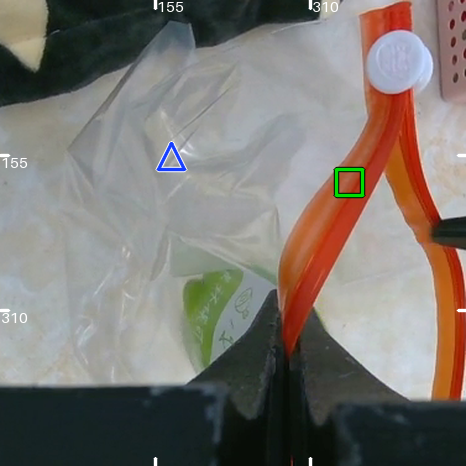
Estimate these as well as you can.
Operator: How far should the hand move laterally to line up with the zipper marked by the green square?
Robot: 1.4 centimeters right
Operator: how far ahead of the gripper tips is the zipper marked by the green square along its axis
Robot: 0.6 centimeters
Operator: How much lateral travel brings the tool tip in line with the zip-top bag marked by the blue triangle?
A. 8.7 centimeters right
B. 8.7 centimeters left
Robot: B. 8.7 centimeters left
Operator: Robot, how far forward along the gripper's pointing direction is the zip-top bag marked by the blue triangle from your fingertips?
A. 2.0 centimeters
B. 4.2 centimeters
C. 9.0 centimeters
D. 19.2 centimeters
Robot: D. 19.2 centimeters
